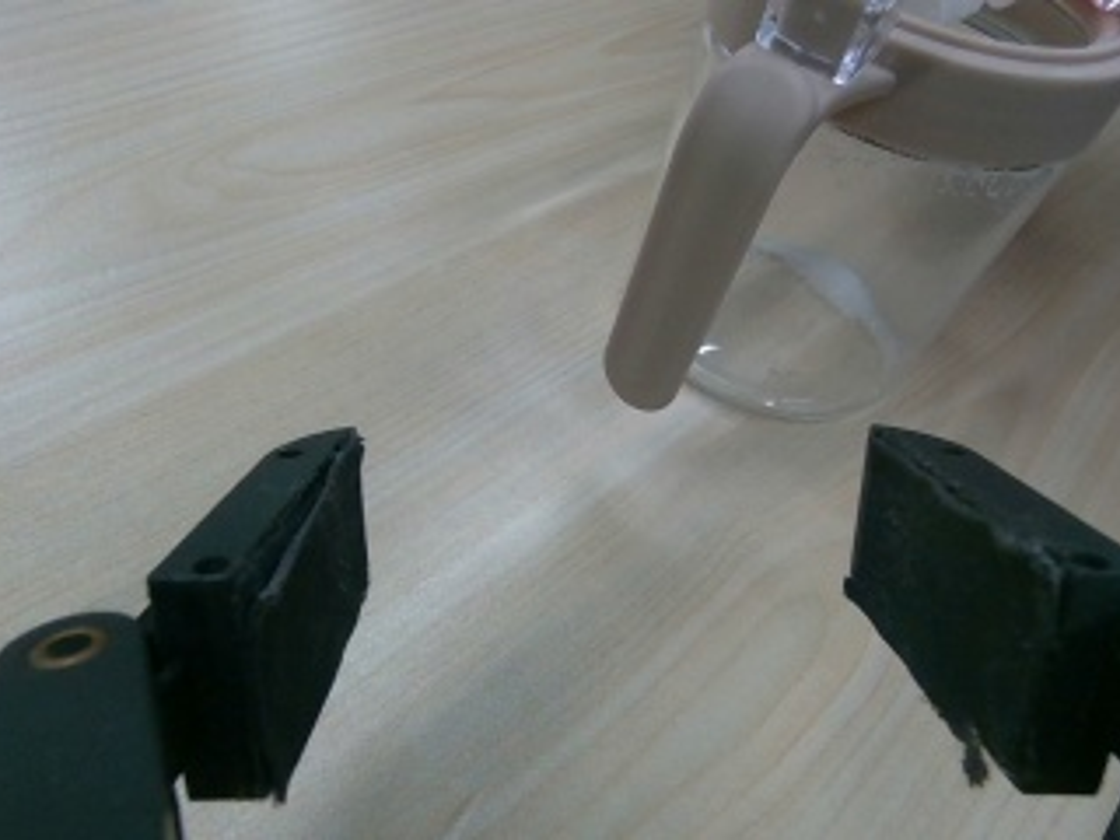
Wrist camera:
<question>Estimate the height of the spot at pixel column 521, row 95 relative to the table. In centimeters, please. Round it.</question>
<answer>It's 0 cm up.</answer>
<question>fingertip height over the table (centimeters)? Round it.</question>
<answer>I'd estimate 5 cm.</answer>
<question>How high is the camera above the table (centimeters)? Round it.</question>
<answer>The camera is at 14 cm.</answer>
